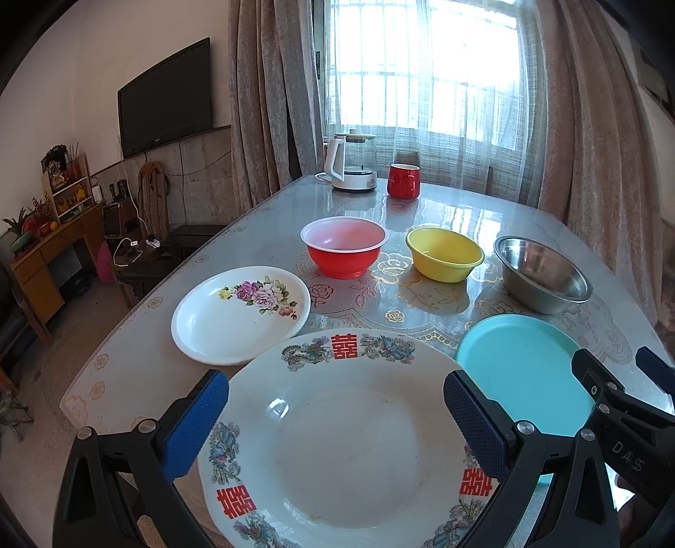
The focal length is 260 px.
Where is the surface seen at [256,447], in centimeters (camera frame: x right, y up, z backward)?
(-5.4, -10.6, -15.1)

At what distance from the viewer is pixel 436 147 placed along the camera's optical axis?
3.100 feet

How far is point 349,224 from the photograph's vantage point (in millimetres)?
380

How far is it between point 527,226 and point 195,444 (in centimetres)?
79.5

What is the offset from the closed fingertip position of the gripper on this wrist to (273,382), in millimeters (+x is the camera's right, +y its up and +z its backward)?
(-46, -32, -55)

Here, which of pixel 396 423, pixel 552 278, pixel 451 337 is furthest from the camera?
pixel 552 278

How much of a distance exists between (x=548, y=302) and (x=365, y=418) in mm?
272

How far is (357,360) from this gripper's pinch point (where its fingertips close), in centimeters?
7.8

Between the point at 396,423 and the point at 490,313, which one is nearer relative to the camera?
the point at 396,423

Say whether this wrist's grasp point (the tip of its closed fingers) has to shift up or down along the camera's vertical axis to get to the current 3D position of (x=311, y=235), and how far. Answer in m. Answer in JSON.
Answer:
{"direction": "up", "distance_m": 0.118}

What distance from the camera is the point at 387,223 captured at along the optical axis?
501mm

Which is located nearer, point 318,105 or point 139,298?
point 318,105

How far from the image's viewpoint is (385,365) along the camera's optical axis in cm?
19.9

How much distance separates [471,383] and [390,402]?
11.2 centimetres

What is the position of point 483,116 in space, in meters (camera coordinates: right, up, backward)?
(0.650, 0.777, -0.796)

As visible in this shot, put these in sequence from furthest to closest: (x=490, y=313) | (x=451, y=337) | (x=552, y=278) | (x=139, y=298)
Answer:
(x=139, y=298) → (x=552, y=278) → (x=490, y=313) → (x=451, y=337)

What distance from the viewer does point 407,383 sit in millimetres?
190

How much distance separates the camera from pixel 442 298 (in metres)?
0.310

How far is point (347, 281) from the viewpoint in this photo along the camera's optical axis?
0.339 meters

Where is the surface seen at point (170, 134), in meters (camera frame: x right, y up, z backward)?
(-1.025, 0.998, -1.145)

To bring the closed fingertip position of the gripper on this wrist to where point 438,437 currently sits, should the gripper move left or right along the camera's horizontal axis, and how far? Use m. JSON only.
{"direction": "right", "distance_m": 0.075}

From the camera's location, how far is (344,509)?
125 mm

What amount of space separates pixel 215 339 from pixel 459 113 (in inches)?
48.01

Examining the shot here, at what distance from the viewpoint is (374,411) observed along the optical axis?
7.27 inches

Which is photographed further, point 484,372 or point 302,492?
point 484,372

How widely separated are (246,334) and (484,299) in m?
0.298

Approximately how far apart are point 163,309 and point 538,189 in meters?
1.329
